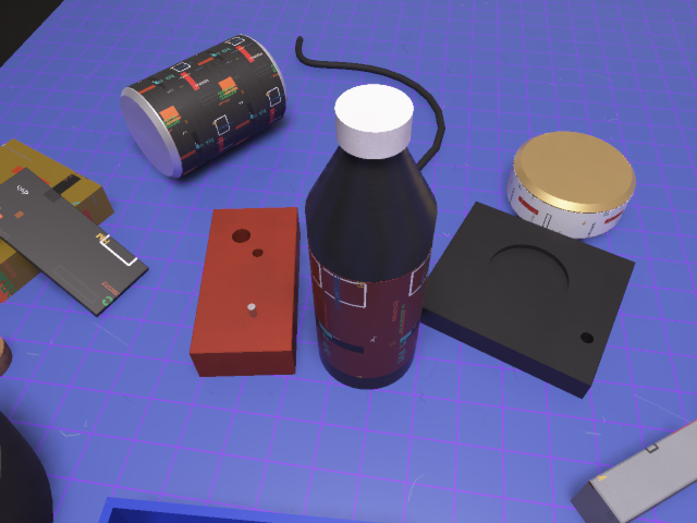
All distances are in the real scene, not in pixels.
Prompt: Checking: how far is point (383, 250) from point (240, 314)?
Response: Approximately 5.1 inches.

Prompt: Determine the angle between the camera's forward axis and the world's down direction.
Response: Approximately 39°.

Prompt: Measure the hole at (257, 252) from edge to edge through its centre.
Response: Approximately 0.3 inches.

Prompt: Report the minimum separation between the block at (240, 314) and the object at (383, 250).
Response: Approximately 0.5 inches.

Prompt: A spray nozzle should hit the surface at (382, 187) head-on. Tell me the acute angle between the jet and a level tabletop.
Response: Approximately 26°.

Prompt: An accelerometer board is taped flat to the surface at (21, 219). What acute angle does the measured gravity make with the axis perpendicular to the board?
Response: Approximately 24°.

